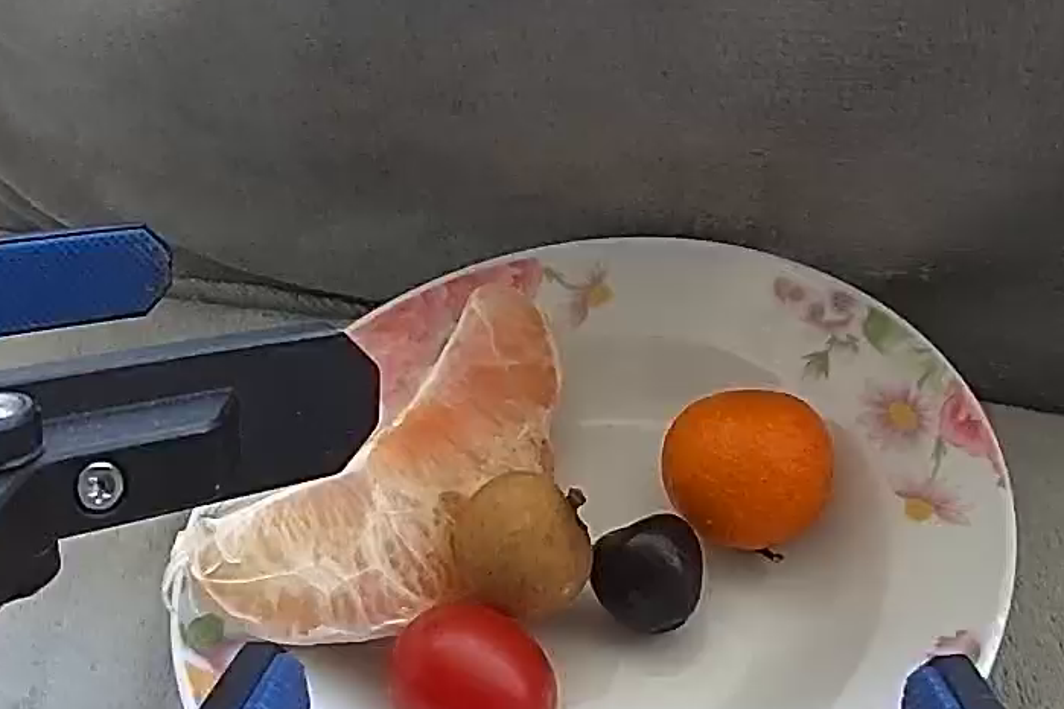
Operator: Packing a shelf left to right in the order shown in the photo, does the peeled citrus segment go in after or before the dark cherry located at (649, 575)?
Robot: before
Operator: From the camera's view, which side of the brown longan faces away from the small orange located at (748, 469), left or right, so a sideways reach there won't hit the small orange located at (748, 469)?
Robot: left
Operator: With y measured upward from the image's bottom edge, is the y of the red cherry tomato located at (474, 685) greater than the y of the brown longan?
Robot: no
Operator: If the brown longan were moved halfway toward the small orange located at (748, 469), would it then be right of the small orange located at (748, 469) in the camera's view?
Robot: no
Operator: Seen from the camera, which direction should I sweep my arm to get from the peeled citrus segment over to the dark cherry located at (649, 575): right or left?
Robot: right
